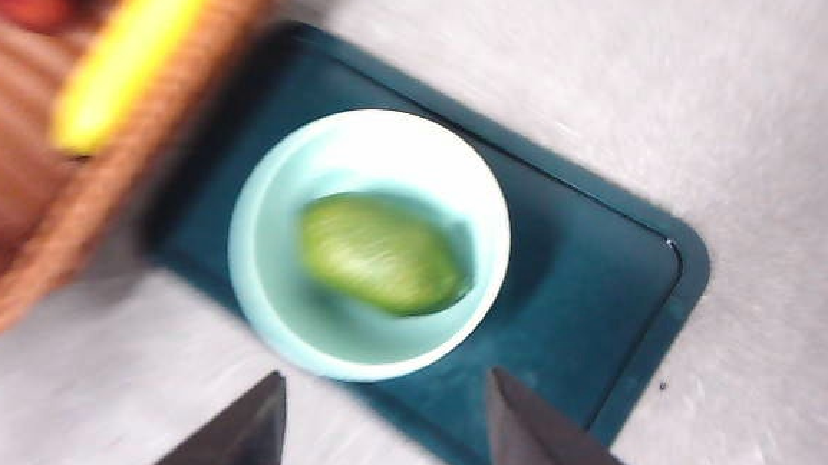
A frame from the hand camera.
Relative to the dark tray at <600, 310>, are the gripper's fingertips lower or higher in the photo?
In the photo, the gripper's fingertips appear lower than the dark tray at <600, 310>.
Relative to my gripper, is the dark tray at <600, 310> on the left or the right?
Hmm, right.
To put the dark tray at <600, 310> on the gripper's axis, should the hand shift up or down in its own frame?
It's down.
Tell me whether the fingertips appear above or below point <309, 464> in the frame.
The fingertips appear above point <309, 464> in the frame.
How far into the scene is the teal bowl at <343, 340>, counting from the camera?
Approximately 11.8 inches.
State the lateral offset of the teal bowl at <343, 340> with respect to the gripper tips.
Something like 0.7 inches to the left.
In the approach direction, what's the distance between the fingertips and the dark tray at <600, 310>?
Approx. 6.9 inches.
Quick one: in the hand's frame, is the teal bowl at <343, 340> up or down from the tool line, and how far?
Go 3.2 inches down.
